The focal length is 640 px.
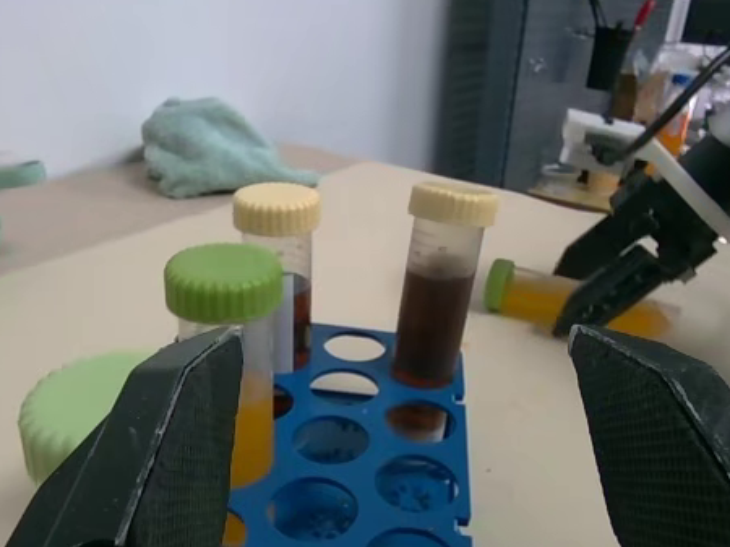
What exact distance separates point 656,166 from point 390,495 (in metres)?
0.258

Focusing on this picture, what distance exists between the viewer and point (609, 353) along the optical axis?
92 millimetres

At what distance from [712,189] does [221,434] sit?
1.128 feet

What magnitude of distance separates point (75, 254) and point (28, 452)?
40.0cm

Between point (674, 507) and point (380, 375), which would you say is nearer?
point (674, 507)

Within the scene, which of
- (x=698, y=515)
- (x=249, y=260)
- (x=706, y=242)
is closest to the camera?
(x=698, y=515)

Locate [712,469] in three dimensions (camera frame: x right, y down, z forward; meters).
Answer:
(0.036, 0.020, 0.066)

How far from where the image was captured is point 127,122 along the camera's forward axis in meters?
0.714

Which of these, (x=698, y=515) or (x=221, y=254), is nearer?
(x=698, y=515)

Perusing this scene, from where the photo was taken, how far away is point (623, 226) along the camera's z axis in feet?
1.255

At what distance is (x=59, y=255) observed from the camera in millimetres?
476

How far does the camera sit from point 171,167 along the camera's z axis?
2.044 feet

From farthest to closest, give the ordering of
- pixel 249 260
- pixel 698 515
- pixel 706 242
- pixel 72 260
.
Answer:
pixel 72 260
pixel 706 242
pixel 249 260
pixel 698 515

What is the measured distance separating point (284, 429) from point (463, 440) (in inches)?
2.59

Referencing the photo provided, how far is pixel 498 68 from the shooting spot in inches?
44.91

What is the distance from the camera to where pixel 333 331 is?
0.984ft

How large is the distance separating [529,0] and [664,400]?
44.75 inches

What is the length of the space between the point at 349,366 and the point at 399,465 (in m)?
0.061

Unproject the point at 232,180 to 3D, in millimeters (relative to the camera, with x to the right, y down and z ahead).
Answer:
(-132, -92, 637)

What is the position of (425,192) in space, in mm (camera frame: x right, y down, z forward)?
(23, -31, 247)

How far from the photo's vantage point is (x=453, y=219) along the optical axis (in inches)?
9.66

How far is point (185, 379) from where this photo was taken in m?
0.076

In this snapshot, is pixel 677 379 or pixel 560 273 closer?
pixel 677 379
